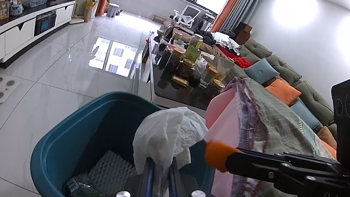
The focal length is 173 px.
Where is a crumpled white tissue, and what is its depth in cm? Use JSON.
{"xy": [168, 134], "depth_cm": 12.5}
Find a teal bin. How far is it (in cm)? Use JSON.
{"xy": [55, 145], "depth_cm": 18.0}
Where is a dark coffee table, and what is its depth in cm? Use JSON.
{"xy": [162, 89], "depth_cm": 92.5}
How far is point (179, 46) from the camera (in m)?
1.359
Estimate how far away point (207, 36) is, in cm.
262.5
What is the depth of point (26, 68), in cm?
106.5
